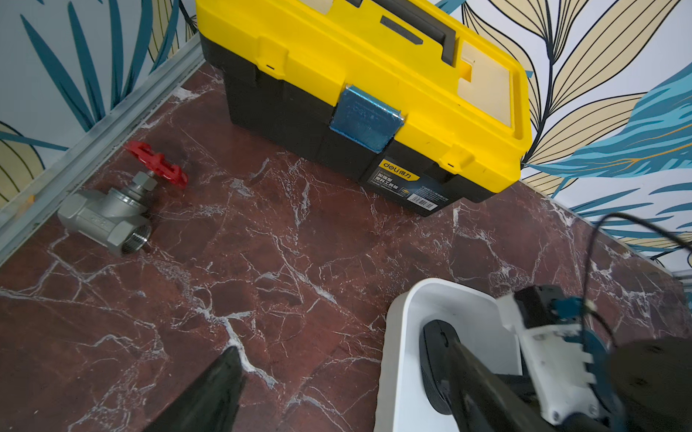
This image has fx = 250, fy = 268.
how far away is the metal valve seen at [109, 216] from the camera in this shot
9.3 inches
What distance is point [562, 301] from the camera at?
8.9 inches
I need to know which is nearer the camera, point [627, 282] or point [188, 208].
point [188, 208]
